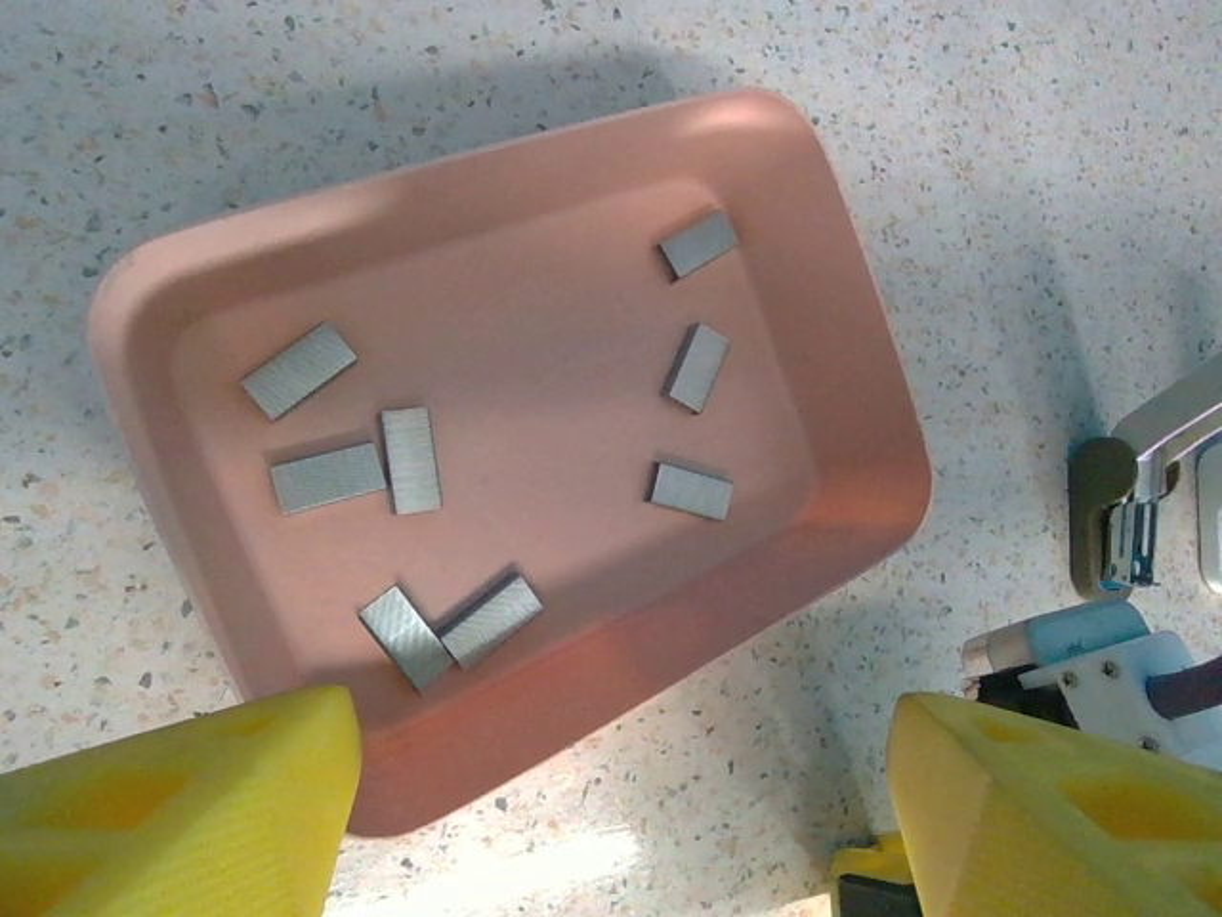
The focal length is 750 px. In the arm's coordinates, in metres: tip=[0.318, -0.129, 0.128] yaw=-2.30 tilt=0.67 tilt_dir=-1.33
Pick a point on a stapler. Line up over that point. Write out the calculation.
Stapler: pixel (1125, 512)
Going straight down, the gripper lands at: (447, 614)
Gap right in the picture ≈ 0.251 m
Gap up in the picture ≈ 0.026 m
Picture right, in the arm's axes = (cos(yaw), sin(yaw)) = (cos(-2.30), sin(-2.30)) = (-0.666, -0.746)
Picture up, in the arm's axes = (-sin(yaw), cos(yaw)) = (0.746, -0.666)
Move = gap right · picture right + gap up · picture up = 0.251 · (-0.666, -0.746) + 0.026 · (0.746, -0.666) = (-0.148, -0.205) m
Target = tip + move = (0.318, -0.129) + (-0.148, -0.205) = (0.170, -0.334) m
Length of the move = √((-0.148)² + (-0.205)²) = 0.253 m
Already lined up (within 0.02 m)? 0.253 ≥ 0.02, so no
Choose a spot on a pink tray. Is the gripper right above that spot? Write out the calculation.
Pink tray: pixel (844, 362)
Going straight down, the gripper lands at: (447, 614)
Gap right in the picture ≈ 0.110 m
Gap up in the picture ≈ 0.070 m
Picture right, in the arm's axes = (cos(yaw), sin(yaw)) = (cos(-2.30), sin(-2.30)) = (-0.666, -0.746)
Picture up, in the arm's axes = (-sin(yaw), cos(yaw)) = (0.746, -0.666)
Move = gap right · picture right + gap up · picture up = 0.110 · (-0.666, -0.746) + 0.070 · (0.746, -0.666) = (-0.021, -0.129) m
Target = tip + move = (0.318, -0.129) + (-0.021, -0.129) = (0.297, -0.258) m
Length of the move = √((-0.021)² + (-0.129)²) = 0.131 m
Lined up (within 0.02 m)? 0.131 ≥ 0.02, so no
